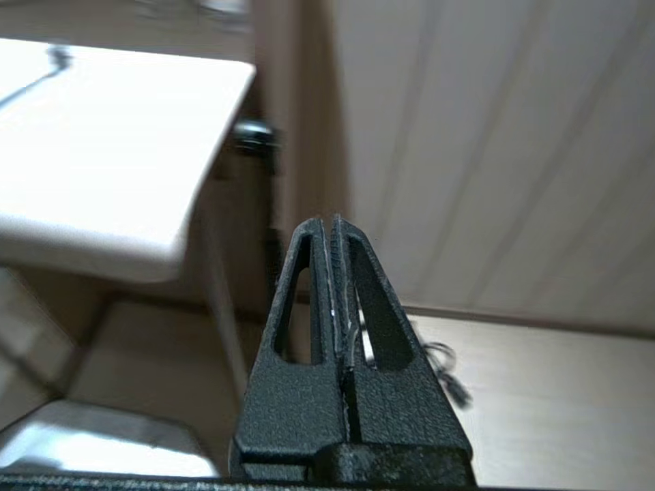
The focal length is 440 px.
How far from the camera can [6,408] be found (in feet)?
3.145

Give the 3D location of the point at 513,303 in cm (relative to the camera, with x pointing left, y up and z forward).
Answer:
(-45.0, -14.2, 112.2)

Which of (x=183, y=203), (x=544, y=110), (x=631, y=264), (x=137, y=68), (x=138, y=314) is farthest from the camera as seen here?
(x=138, y=314)

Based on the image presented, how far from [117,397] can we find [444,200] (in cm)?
86.1

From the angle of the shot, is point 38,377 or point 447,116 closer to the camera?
point 447,116

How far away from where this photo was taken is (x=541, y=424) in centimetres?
103.3

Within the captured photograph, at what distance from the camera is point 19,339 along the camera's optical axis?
1.076 metres

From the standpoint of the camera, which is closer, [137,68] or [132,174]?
[132,174]

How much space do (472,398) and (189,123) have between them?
94.0 cm

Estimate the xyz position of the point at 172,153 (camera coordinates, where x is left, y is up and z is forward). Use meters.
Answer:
(0.138, 0.083, 0.382)

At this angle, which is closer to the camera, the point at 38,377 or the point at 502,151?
the point at 502,151

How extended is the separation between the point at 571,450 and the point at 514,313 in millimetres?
321

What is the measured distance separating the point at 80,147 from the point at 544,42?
57.9 centimetres

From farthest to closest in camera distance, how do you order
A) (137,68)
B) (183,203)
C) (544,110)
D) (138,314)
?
(138,314)
(544,110)
(137,68)
(183,203)

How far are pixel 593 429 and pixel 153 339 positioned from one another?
1.051m

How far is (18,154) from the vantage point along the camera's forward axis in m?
0.379

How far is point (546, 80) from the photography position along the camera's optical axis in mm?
645

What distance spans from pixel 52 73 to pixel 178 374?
2.604ft

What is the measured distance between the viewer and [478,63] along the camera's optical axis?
0.630m

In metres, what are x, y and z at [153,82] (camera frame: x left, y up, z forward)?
(0.182, 0.169, 0.444)

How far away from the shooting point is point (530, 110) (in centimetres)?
68.6

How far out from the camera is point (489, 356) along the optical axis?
44.53 inches

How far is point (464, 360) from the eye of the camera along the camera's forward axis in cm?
111.6
